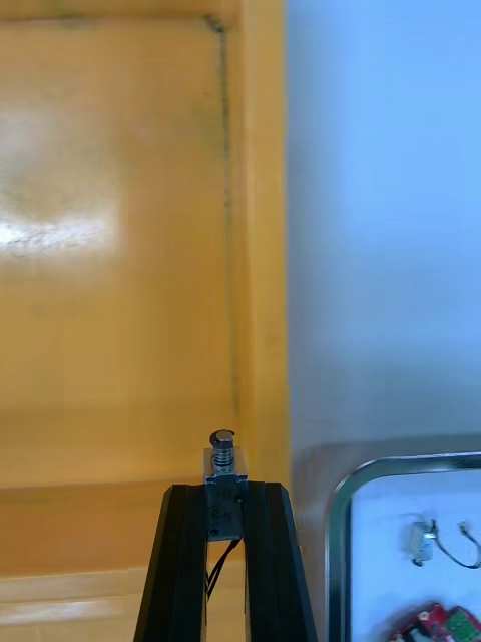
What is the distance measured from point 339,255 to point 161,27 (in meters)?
0.156

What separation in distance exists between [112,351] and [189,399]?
0.182ft

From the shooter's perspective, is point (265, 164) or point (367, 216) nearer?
point (265, 164)

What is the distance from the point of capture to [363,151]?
22.3cm

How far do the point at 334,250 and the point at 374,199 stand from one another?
0.121 feet

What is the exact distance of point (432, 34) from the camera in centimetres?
21.2

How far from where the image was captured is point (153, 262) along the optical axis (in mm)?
228

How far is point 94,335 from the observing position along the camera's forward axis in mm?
235

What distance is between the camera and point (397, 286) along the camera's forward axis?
0.783ft

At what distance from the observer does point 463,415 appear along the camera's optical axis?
10.09 inches

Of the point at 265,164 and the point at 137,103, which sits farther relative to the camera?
the point at 137,103

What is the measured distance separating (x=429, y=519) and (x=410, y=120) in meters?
0.258

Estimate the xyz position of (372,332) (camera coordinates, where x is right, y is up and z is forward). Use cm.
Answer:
(8.8, -1.3, 24.3)

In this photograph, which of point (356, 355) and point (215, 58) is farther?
point (356, 355)

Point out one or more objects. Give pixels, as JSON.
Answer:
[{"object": "thin black wire", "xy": [214, 576]}]

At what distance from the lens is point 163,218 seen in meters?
0.223

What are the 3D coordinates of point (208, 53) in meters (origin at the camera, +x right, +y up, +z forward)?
(-0.012, 0.137, 0.208)

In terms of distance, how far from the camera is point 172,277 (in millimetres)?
229
